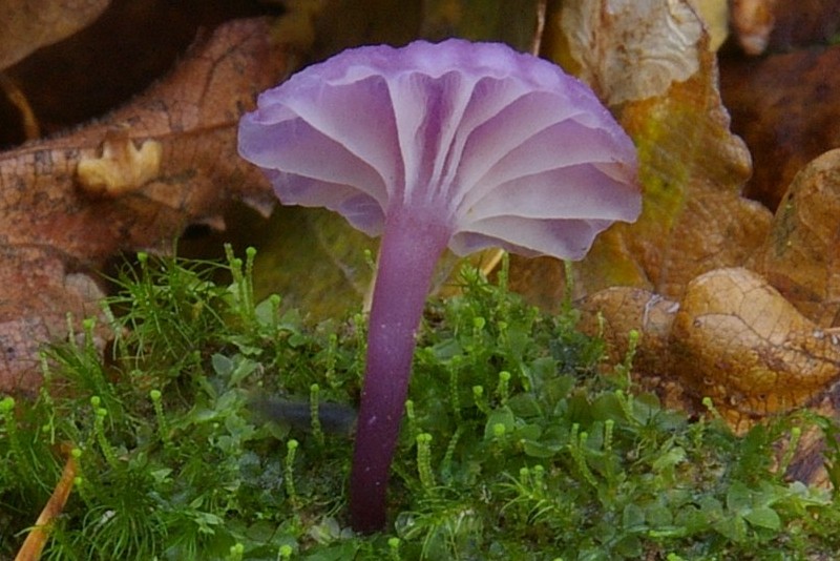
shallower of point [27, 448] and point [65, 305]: point [27, 448]
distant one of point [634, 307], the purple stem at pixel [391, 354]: point [634, 307]
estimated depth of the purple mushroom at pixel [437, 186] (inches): 5
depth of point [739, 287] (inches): 6
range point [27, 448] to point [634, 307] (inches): 2
